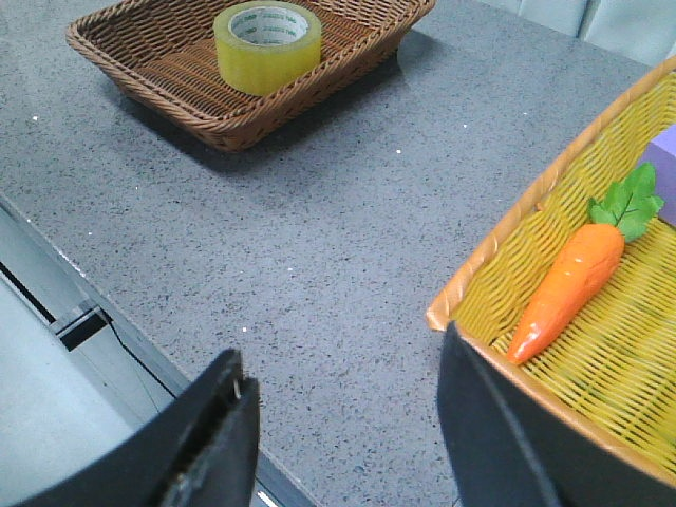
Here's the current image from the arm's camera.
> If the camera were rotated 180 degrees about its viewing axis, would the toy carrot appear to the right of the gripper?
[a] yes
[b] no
b
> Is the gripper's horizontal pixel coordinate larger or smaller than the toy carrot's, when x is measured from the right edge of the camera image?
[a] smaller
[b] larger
b
